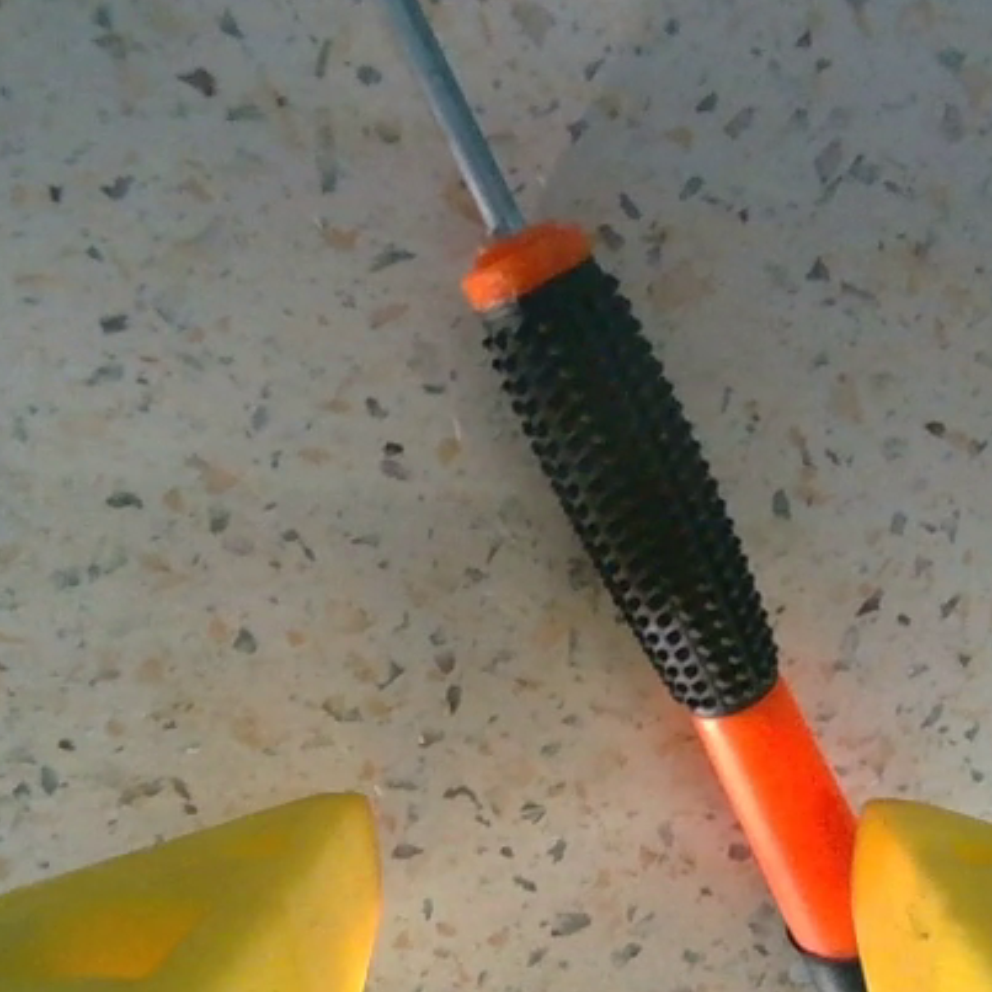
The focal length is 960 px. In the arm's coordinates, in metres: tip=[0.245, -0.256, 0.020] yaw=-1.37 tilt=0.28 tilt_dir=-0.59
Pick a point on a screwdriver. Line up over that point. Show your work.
Screwdriver: at (626, 503)
Going straight down, the gripper lands at: (597, 798)
Error right in the picture ≈ 0.001 m
Error up in the picture ≈ 0.035 m
Picture right, in the arm's axes = (cos(yaw), sin(yaw)) = (cos(-1.37), sin(-1.37)) = (0.199, -0.980)
Picture up, in the arm's axes = (-sin(yaw), cos(yaw)) = (0.980, 0.199)
Move = error right × picture right + error up × picture up = 0.001 × (0.199, -0.980) + 0.035 × (0.980, 0.199) = (0.034, 0.006) m
Target = tip + move = (0.245, -0.256) + (0.034, 0.006) = (0.279, -0.250) m
Distance to move = √(0.034² + 0.006²) = 0.035 m
Already lined up (within 0.02 m)? 0.035 ≥ 0.02, so no
